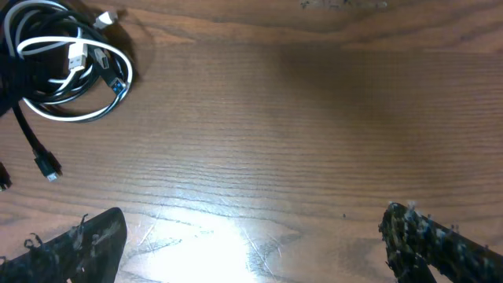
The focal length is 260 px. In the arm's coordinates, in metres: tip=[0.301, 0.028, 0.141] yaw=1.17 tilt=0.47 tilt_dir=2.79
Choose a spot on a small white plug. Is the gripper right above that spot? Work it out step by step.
Small white plug: pixel (77, 50)
Spot straight below the gripper: (253, 183)
Gap right in the image ≈ -0.148 m
Gap up in the image ≈ 0.112 m
Image right, in the arm's axes = (cos(yaw), sin(yaw)) = (cos(1.17), sin(1.17)) = (0.390, 0.921)
Image up, in the arm's axes = (-sin(yaw), cos(yaw)) = (-0.921, 0.390)
Move = gap right × image right + gap up × image up = -0.148 × (0.390, 0.921) + 0.112 × (-0.921, 0.390) = (-0.161, -0.093) m
Goal = tip + move = (0.301, 0.028) + (-0.161, -0.093) = (0.140, -0.065) m
Length of the move = √((-0.161)² + (-0.093)²) = 0.186 m
Lined up (within 0.02 m)? 0.186 ≥ 0.02, so no
